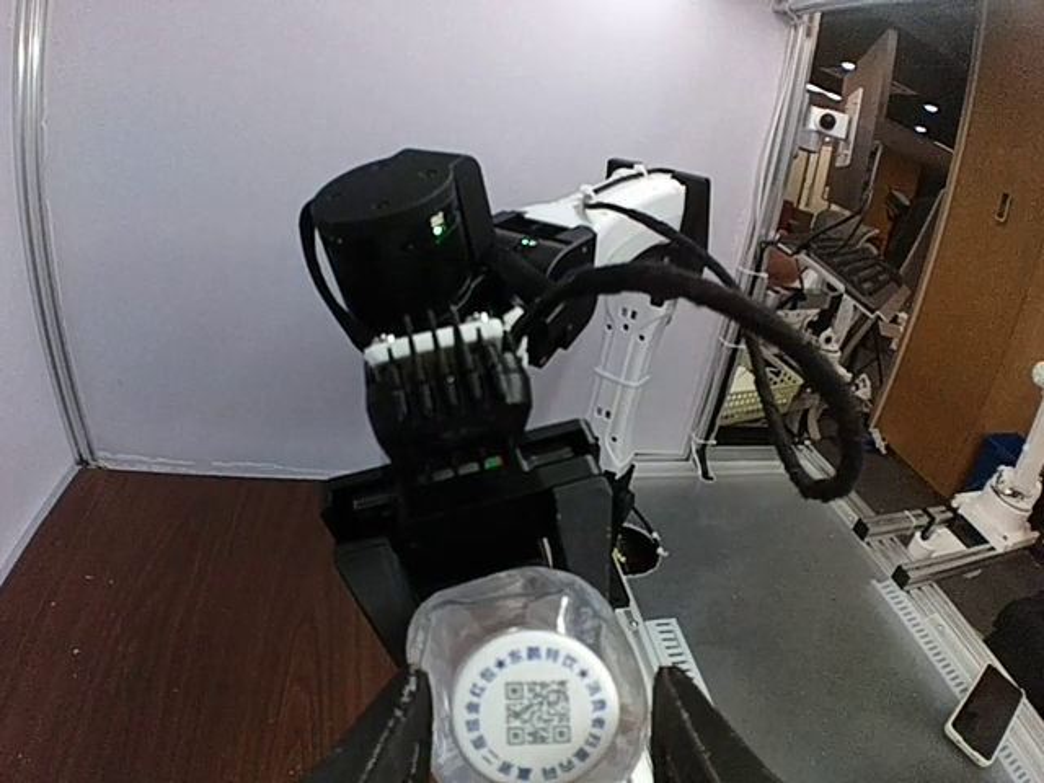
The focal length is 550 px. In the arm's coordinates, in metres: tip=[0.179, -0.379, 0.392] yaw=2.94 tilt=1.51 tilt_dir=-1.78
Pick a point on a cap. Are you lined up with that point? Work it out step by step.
Cap: pixel (537, 707)
Going straight down, the gripper lands at: (542, 692)
Offset right in the picture ≈ -0.001 m
Offset up in the picture ≈ -0.006 m
Picture right, in the arm's axes = (cos(yaw), sin(yaw)) = (cos(2.94), sin(2.94)) = (-0.980, 0.200)
Picture up, in the arm's axes = (-sin(yaw), cos(yaw)) = (-0.200, -0.980)
Move = offset right × picture right + offset up × picture up = -0.001 × (-0.980, 0.200) + (-0.006) × (-0.200, -0.980) = (0.002, 0.006) m
Goal = tip + move = (0.179, -0.379) + (0.002, 0.006) = (0.181, -0.373) m
Length of the move = √(0.002² + 0.006²) = 0.006 m
Lined up (within 0.02 m)? 0.006 < 0.02, so yes
